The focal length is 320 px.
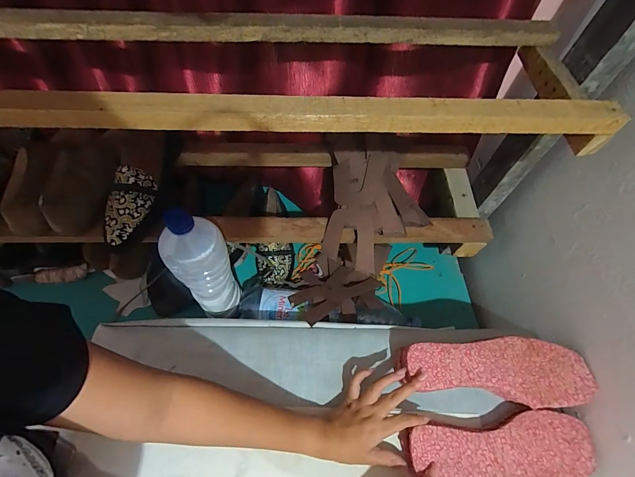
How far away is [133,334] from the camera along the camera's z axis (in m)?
0.477

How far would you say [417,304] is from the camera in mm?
679

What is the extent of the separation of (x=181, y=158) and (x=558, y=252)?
2.124 ft

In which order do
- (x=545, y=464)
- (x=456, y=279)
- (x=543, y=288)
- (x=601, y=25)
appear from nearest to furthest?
(x=601, y=25), (x=545, y=464), (x=543, y=288), (x=456, y=279)

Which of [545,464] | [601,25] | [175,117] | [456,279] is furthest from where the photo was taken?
[456,279]

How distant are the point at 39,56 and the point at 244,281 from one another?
53.1 cm

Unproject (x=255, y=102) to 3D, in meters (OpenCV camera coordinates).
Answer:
(-0.058, -0.129, 0.306)

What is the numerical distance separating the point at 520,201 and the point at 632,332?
10.45 inches

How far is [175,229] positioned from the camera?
39.3 centimetres

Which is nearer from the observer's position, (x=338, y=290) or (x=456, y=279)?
(x=338, y=290)

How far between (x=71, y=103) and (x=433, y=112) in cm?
33.2

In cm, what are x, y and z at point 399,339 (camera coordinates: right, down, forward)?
(12.6, 15.6, 49.7)

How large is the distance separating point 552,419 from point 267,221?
19.13 inches

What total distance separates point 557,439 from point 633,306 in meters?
0.193

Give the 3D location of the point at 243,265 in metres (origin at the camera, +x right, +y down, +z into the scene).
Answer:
(-0.163, 0.059, 0.710)

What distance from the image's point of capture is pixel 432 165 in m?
0.623

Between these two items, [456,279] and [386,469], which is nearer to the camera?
[386,469]

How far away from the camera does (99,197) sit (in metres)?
0.481

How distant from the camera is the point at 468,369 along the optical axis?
42.9cm

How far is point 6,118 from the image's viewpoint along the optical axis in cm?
28.5

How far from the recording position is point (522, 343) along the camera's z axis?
1.464 ft

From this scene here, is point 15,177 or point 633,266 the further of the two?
point 15,177

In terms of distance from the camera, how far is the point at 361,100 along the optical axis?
309mm
